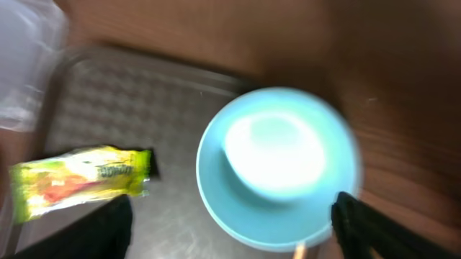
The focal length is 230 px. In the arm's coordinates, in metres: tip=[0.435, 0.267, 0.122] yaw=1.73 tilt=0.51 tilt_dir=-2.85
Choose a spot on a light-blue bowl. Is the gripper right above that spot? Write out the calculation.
Light-blue bowl: at (271, 225)
Where the gripper would land: (238, 175)
Error right in the picture ~ 0.028 m
Error up in the picture ~ -0.040 m
Picture right, in the arm's axes = (cos(yaw), sin(yaw)) = (cos(1.73), sin(1.73)) = (-0.159, 0.987)
Picture up, in the arm's axes = (-sin(yaw), cos(yaw)) = (-0.987, -0.159)
Move = error right * picture right + error up * picture up = 0.028 * (-0.159, 0.987) + (-0.040) * (-0.987, -0.159) = (0.035, 0.034) m
New position = tip + move = (0.435, 0.267) + (0.035, 0.034) = (0.470, 0.301) m
Length of the move = sqrt(0.035**2 + 0.034**2) = 0.049 m
Lined up (within 0.02 m)? 0.049 >= 0.02, so no
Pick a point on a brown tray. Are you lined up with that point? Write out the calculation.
Brown tray: at (130, 99)
Where the gripper would land: (238, 175)
Error right in the picture ~ -0.109 m
Error up in the picture ~ 0.073 m
Picture right, in the arm's axes = (cos(yaw), sin(yaw)) = (cos(1.73), sin(1.73)) = (-0.159, 0.987)
Picture up, in the arm's axes = (-sin(yaw), cos(yaw)) = (-0.987, -0.159)
Move = error right * picture right + error up * picture up = -0.109 * (-0.159, 0.987) + 0.073 * (-0.987, -0.159) = (-0.055, -0.119) m
New position = tip + move = (0.435, 0.267) + (-0.055, -0.119) = (0.380, 0.148) m
Length of the move = sqrt((-0.055)**2 + (-0.119)**2) = 0.131 m
Lined up (within 0.02 m)? 0.131 >= 0.02, so no
